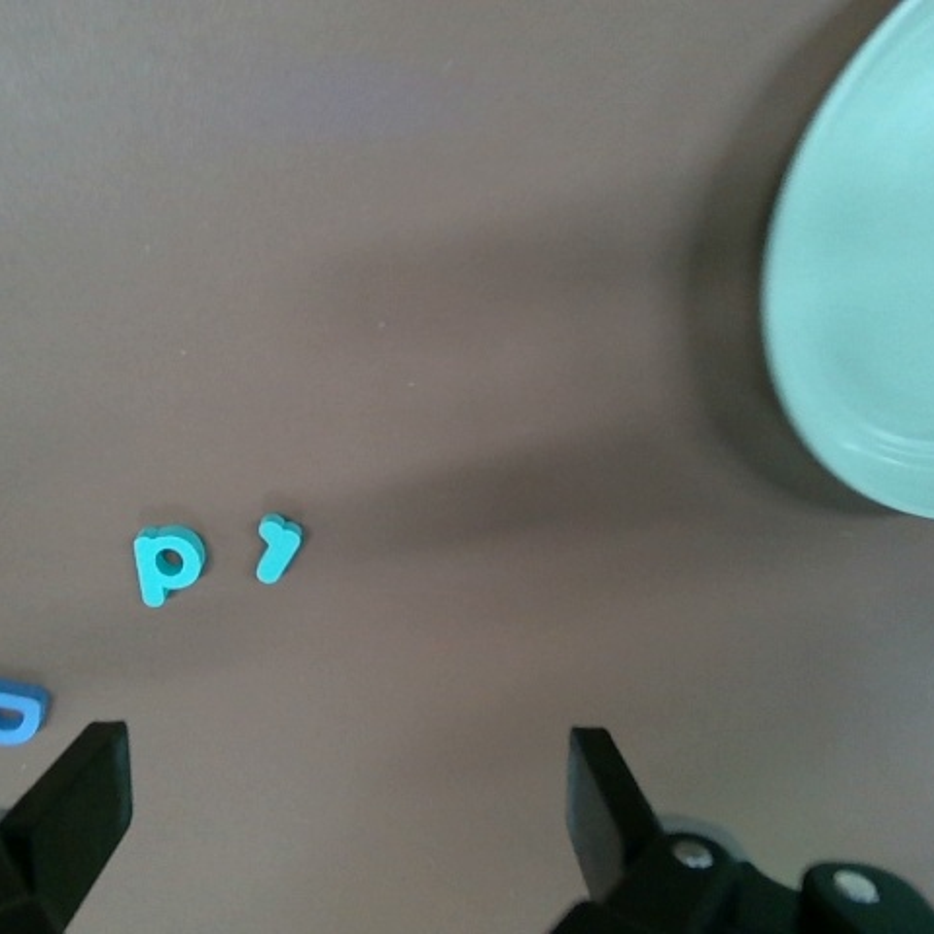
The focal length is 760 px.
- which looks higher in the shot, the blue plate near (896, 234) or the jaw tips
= the blue plate near (896, 234)
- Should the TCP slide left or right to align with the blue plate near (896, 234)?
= right
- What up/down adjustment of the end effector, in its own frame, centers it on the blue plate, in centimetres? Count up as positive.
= 12.9
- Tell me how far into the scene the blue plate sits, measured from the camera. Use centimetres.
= 25.5
